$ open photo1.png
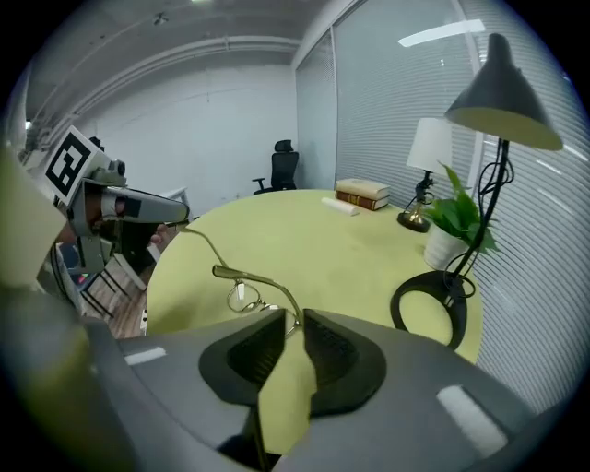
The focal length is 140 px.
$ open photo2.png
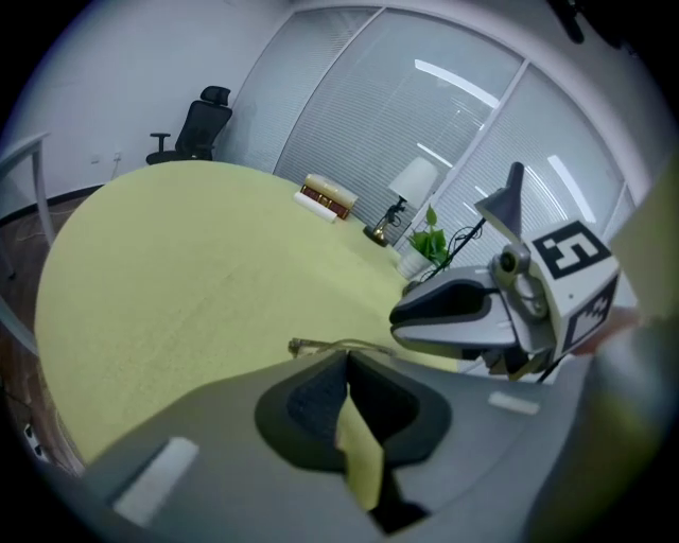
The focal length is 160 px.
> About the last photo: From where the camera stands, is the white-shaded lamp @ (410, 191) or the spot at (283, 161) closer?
The white-shaded lamp @ (410, 191) is closer to the camera.
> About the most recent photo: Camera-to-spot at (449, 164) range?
About 0.690 metres.
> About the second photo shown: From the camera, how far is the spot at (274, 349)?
Approximately 0.149 metres.
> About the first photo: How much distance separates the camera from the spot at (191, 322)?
Looks like 0.174 metres.
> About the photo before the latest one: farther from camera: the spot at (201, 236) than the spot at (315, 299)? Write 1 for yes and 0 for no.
1
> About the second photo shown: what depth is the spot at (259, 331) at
The spot at (259, 331) sits about 0.154 metres away.
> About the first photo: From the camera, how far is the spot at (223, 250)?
Its depth is about 0.343 metres.
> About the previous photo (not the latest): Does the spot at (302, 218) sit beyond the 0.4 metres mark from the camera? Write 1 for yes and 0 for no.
1
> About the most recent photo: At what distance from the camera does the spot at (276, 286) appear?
0.213 metres from the camera.
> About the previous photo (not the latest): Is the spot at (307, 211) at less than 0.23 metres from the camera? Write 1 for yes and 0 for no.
0
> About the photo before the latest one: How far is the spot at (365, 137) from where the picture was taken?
About 0.843 metres.
